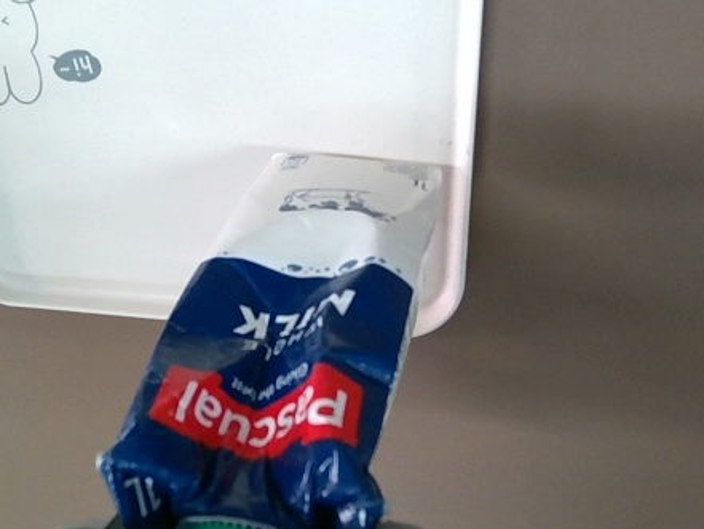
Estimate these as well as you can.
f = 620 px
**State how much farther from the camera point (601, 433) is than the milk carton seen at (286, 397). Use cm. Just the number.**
22

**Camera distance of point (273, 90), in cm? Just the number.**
30

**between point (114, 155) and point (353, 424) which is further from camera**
point (114, 155)

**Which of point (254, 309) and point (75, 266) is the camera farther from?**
point (75, 266)

